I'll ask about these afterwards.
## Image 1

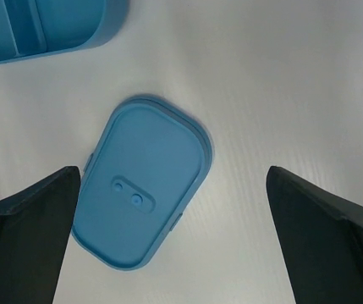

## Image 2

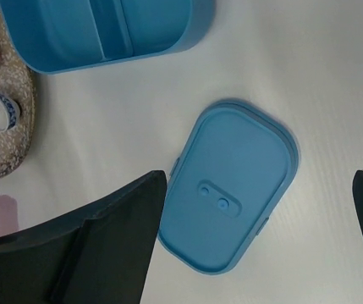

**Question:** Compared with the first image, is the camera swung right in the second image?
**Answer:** no

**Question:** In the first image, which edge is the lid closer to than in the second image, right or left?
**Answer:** left

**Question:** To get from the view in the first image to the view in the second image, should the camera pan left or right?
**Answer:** left

